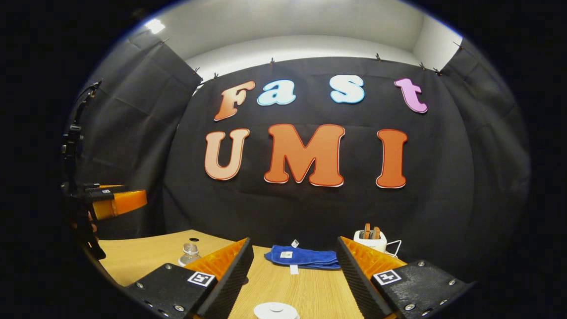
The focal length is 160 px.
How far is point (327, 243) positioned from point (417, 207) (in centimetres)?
46.8

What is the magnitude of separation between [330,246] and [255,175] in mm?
536

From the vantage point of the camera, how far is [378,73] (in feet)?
2.367

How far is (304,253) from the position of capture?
563 millimetres

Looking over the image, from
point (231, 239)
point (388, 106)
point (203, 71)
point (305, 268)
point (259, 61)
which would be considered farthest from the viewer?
point (203, 71)

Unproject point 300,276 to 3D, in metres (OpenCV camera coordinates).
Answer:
(0.051, 0.461, 0.405)

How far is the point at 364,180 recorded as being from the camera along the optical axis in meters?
0.615

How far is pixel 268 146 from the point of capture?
2.577 ft

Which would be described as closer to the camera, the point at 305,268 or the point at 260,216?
the point at 305,268

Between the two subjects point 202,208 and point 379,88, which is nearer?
point 379,88

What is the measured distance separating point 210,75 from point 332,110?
129.8cm

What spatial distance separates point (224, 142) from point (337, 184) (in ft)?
2.150

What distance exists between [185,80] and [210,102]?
1.604 feet

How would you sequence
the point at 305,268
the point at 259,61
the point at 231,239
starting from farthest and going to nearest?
the point at 259,61
the point at 231,239
the point at 305,268

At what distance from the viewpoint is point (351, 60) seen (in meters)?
0.817

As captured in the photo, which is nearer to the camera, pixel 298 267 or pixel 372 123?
pixel 298 267

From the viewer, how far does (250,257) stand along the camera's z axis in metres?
0.120

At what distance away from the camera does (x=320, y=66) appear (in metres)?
0.862

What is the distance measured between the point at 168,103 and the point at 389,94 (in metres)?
1.518

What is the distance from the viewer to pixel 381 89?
2.236ft

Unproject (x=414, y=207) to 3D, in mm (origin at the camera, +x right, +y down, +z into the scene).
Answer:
(589, 235, 497)

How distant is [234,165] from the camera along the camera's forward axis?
0.806 meters

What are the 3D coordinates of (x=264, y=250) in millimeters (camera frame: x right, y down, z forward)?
(-99, 501, 653)
